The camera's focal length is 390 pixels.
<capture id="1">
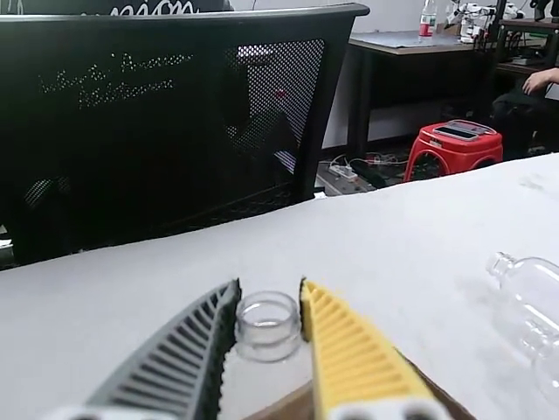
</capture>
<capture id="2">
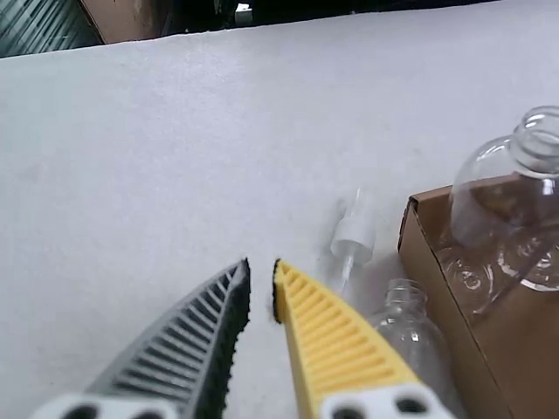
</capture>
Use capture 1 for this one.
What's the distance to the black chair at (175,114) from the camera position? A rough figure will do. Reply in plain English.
The black chair at (175,114) has a depth from the camera of 18 inches.
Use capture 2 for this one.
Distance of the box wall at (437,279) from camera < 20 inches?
Yes
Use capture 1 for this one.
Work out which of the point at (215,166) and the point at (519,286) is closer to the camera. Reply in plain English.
For the point at (215,166) versus the point at (519,286), closer to the camera is the point at (519,286).
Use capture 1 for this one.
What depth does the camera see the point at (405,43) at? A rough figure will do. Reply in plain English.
The point at (405,43) is at a depth of 73 inches.
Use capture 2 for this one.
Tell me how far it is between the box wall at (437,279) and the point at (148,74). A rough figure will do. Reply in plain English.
From the box wall at (437,279) to the point at (148,74) it is 13 inches.
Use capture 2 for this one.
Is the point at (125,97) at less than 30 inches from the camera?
Yes
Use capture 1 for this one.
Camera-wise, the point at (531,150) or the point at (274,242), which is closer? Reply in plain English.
Of the point at (531,150) and the point at (274,242), the shallower in depth is the point at (274,242).
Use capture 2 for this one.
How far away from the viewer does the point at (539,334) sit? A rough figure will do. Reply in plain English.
The depth of the point at (539,334) is 7 inches.
